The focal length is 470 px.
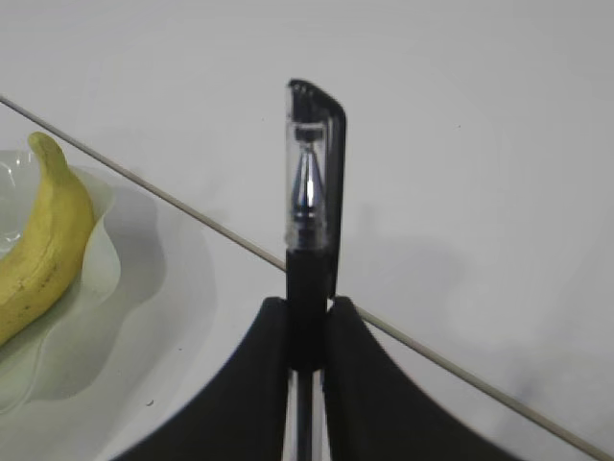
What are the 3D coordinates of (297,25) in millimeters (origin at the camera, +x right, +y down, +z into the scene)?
(-12, -212, 538)

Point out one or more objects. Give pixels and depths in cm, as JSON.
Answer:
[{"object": "capped pen", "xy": [309, 206], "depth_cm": 10.6}]

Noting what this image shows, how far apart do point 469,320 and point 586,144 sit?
0.194m

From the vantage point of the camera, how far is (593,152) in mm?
372

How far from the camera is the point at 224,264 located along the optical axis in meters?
0.328

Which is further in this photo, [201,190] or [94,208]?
[201,190]

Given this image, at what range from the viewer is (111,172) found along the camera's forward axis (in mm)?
401

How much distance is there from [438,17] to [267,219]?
12.93 inches

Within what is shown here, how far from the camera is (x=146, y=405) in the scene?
0.878 feet

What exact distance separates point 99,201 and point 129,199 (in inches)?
2.78

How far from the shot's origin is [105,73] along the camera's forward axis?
1.650 ft

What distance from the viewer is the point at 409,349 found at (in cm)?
27.8

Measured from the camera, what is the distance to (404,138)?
400 millimetres

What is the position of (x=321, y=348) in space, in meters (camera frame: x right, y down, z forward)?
(0.003, 0.032, 0.112)

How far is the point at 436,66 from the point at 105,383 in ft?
1.286

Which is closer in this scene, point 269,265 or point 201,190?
point 269,265

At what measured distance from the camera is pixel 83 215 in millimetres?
298

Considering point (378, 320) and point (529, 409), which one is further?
point (378, 320)
